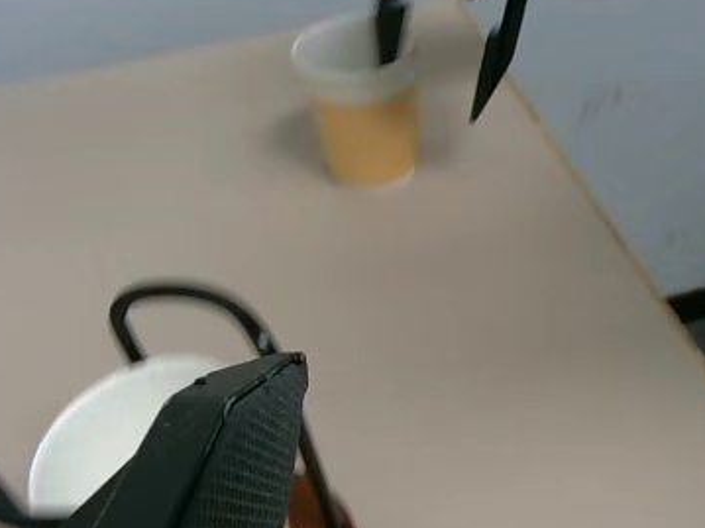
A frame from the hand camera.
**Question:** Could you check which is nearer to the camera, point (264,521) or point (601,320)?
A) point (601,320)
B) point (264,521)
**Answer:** B

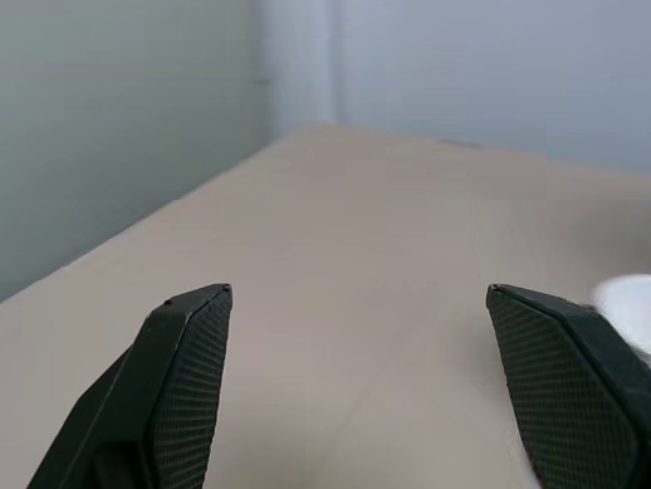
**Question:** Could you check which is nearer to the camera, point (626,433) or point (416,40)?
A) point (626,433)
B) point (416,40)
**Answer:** A

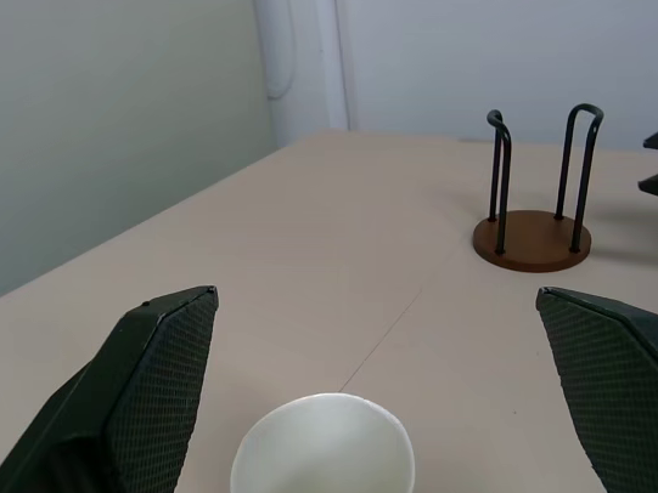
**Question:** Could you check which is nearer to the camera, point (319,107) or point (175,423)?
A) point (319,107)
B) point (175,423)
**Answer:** B

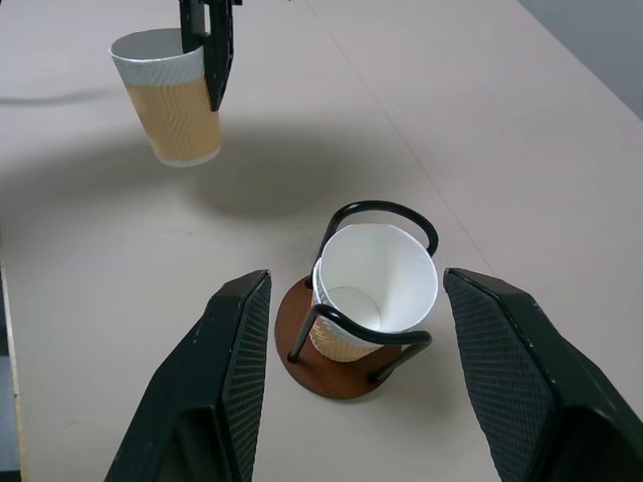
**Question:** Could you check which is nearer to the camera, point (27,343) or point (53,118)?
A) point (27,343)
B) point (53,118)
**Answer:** A

